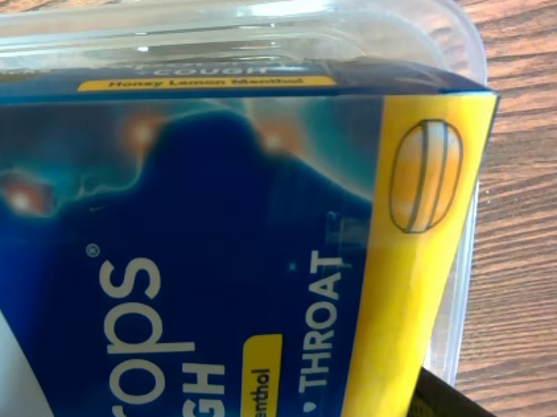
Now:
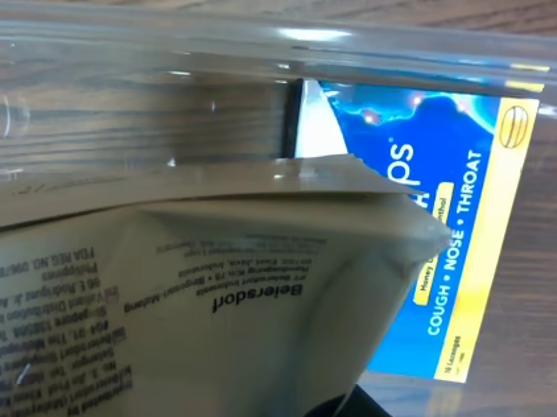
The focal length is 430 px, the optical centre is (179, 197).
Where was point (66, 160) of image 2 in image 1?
out of view
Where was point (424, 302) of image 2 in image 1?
hidden
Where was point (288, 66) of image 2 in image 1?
hidden
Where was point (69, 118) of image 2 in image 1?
out of view
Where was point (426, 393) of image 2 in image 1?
hidden
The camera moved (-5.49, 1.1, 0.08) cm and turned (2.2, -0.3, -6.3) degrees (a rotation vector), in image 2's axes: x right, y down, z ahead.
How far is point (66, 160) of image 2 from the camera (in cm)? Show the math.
Same point in image 1: out of view, so can't triangulate
Depth ≈ 20.6 cm
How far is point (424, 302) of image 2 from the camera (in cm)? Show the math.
Same point in image 1: hidden, so can't triangulate
Depth ≈ 16.5 cm
